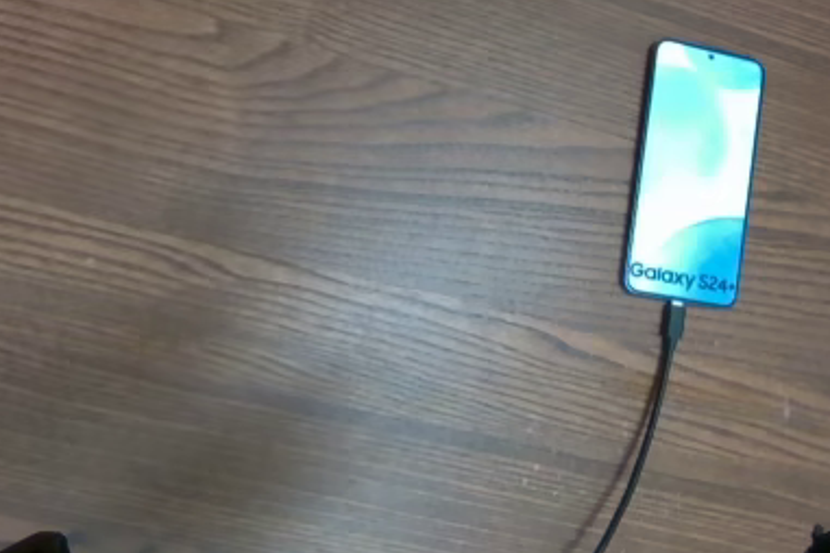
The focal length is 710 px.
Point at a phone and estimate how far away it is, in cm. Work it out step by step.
Position in the image: (687, 236)
Edge pixels: (679, 298), (710, 48)
Size in pixels = √((710 − 679)² + (298 − 48)²) = 252 px
True size ≈ 15.6 cm
Distance = focal length × true size / size in pixels = 710 × 15.6 / 252 = 44.0 cm
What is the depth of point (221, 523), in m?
0.38
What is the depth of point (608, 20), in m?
0.43
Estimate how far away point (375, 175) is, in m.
0.40
